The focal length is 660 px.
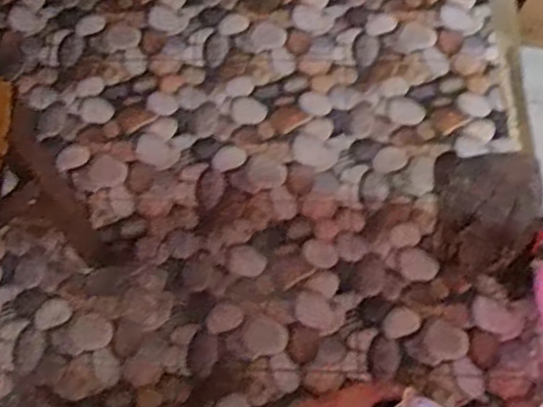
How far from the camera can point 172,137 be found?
1.74m

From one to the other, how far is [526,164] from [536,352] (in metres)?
0.46

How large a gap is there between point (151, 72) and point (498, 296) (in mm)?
1059

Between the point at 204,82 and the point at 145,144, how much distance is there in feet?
0.79

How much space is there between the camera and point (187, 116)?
1756 millimetres

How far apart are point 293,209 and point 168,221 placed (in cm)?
31.6

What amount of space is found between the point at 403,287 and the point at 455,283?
121mm

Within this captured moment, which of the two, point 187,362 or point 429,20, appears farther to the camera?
point 429,20

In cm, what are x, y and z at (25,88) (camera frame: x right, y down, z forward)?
(-68.2, -31.9, 177.6)

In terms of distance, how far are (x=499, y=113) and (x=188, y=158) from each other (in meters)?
0.82

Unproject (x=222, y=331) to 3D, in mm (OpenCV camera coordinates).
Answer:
(-117, 301, 1563)

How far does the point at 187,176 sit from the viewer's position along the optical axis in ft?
5.55

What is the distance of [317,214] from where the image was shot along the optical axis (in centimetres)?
165.0

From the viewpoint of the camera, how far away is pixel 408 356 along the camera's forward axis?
153.3cm

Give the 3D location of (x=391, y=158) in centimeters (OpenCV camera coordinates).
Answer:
(30.6, -11.7, 170.6)

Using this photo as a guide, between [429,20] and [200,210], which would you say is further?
[429,20]

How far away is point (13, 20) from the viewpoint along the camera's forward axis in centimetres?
187.6

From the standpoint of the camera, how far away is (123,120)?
1760mm

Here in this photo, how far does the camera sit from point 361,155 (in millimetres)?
1710

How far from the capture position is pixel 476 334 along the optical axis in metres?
1.56

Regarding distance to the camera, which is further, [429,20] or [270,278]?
[429,20]
